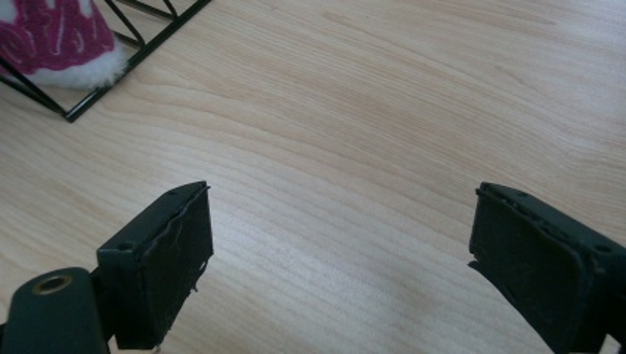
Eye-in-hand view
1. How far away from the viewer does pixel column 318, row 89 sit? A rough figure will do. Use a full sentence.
The distance between the lens and pixel column 318, row 89 is 19 centimetres.
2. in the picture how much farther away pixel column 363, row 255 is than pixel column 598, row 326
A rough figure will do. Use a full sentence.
From the viewpoint, pixel column 363, row 255 is farther than pixel column 598, row 326 by approximately 8 centimetres.
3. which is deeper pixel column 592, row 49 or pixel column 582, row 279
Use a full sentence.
Seen from the camera, of pixel column 592, row 49 and pixel column 582, row 279 the further one is pixel column 592, row 49.
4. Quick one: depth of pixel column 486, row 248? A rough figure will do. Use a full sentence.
In camera coordinates, pixel column 486, row 248 has a depth of 9 centimetres.
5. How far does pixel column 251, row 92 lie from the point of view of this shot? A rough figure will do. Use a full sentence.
Along the camera's viewing axis, pixel column 251, row 92 is 19 centimetres out.
